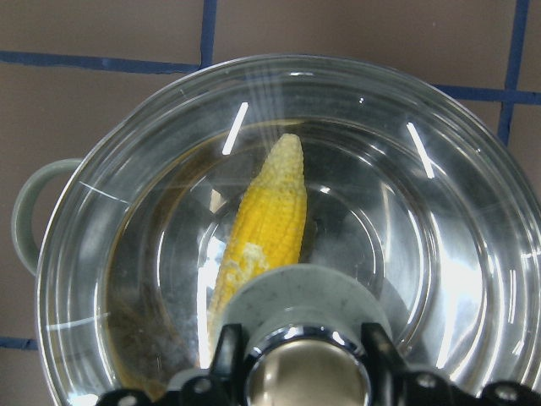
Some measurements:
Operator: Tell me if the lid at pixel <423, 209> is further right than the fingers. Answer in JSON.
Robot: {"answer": true}
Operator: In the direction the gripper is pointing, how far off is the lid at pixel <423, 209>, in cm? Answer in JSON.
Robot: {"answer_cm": 8.7}
